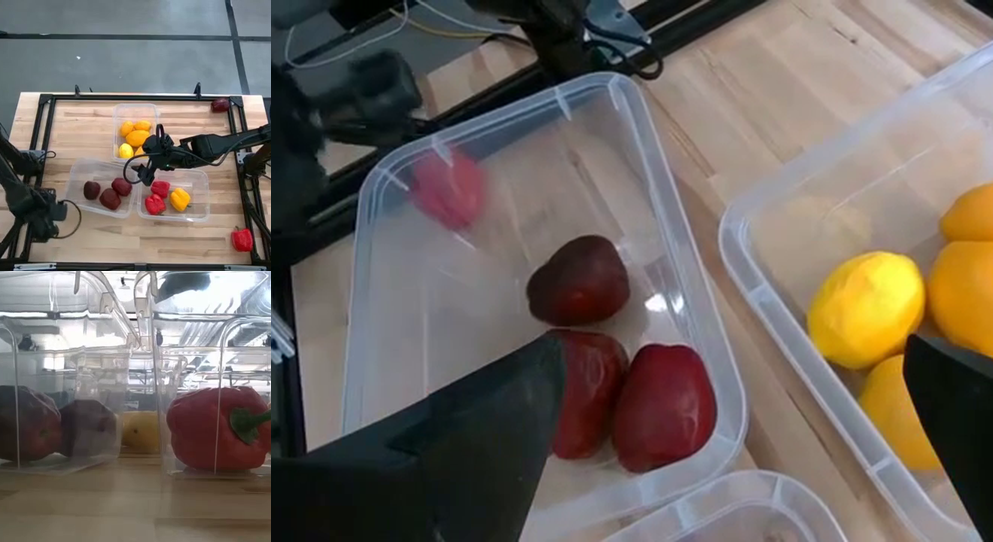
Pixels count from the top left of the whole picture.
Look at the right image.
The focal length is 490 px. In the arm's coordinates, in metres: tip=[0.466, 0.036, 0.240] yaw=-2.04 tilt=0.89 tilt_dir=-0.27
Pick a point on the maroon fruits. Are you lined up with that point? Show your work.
Maroon fruits: at (616, 375)
Going straight down, the gripper lands at: (803, 477)
Offset right in the picture ≈ -0.111 m
Offset up in the picture ≈ 0.058 m
Picture right, in the arm's axes = (cos(yaw), sin(yaw)) = (cos(-2.04), sin(-2.04)) = (-0.452, -0.892)
Picture up, in the arm's axes = (-sin(yaw), cos(yaw)) = (0.892, -0.452)
Move = offset right × picture right + offset up × picture up = -0.111 × (-0.452, -0.892) + 0.058 × (0.892, -0.452) = (0.102, 0.073) m
New position = tip + move = (0.466, 0.036) + (0.102, 0.073) = (0.568, 0.109) m
Length of the move = √(0.102² + 0.073²) = 0.125 m
Lined up (within 0.02 m)? 0.125 ≥ 0.02, so no
